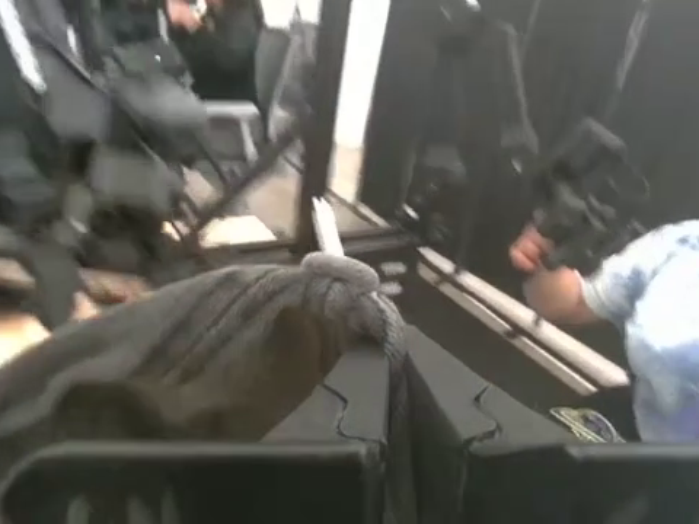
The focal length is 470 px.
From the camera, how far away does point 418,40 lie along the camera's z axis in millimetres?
2596

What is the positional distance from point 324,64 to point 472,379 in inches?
23.27

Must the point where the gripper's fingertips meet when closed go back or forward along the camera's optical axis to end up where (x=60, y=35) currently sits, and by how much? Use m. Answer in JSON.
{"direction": "forward", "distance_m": 0.296}

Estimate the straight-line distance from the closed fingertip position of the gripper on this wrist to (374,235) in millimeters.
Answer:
718

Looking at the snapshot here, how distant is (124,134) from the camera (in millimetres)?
334

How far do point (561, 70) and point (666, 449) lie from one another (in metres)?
2.27

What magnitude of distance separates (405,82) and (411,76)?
5.5 cm

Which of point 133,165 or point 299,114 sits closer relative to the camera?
point 133,165

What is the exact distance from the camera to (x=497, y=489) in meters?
0.05

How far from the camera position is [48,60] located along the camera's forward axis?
1.293ft

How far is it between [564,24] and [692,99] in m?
0.60

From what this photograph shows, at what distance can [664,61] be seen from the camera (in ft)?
5.38

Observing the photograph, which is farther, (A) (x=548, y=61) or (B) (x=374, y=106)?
(B) (x=374, y=106)

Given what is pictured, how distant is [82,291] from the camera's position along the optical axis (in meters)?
0.32

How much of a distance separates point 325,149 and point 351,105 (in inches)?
119.13

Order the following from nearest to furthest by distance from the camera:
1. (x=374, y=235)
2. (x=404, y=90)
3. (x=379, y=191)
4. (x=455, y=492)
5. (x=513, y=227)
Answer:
(x=455, y=492) < (x=374, y=235) < (x=513, y=227) < (x=404, y=90) < (x=379, y=191)

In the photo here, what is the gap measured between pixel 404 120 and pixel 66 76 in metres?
2.58

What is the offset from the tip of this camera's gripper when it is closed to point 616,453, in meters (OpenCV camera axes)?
(0.010, -0.006, -0.075)

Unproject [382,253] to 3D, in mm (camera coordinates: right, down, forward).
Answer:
(56, -13, 801)

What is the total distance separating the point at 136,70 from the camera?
35.6 centimetres

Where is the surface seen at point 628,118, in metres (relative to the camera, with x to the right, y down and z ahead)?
(1.058, -0.544, 1.779)

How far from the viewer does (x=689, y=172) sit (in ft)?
5.40

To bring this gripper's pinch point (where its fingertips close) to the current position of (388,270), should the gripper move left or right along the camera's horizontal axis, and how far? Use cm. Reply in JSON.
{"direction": "right", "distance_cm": 5.7}

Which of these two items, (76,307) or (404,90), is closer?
(76,307)

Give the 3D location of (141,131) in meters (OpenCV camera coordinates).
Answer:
(-0.148, -0.093, 0.335)

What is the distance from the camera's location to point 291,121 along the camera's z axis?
24.46 inches

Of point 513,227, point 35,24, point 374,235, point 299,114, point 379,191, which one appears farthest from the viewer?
point 379,191
